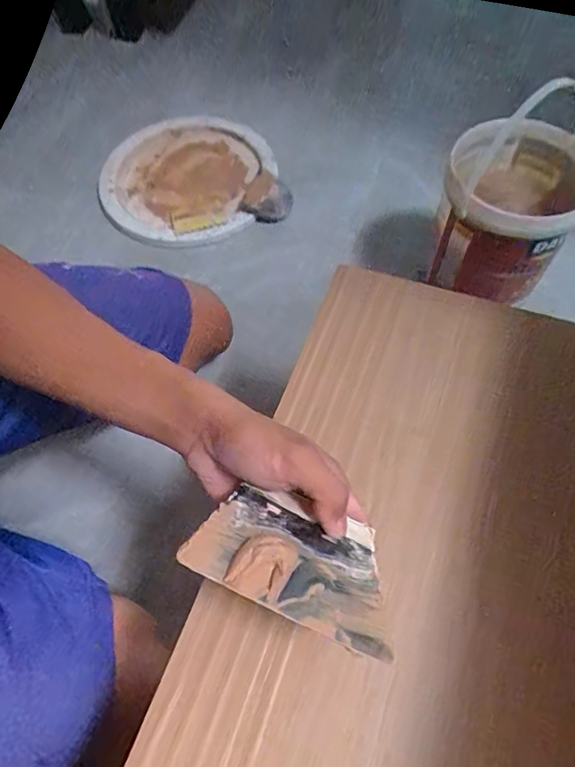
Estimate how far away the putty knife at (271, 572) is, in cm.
27.0
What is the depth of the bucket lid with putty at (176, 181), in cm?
86.4
